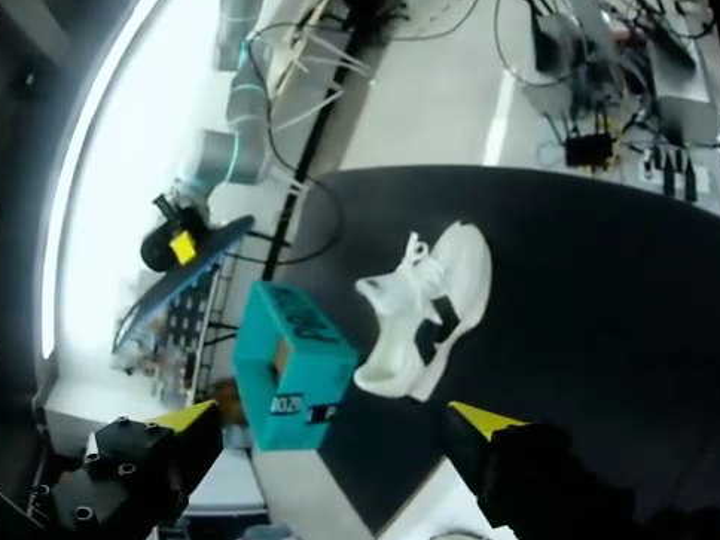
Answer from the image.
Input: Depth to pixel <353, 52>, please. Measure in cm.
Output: 314.3 centimeters
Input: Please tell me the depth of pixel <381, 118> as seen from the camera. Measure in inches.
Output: 94.6 inches
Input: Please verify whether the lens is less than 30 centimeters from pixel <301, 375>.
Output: no
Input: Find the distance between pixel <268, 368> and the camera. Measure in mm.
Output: 956 millimeters
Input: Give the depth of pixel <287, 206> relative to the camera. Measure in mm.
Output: 3294 millimeters
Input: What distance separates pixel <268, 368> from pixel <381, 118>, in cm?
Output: 220.0 centimeters
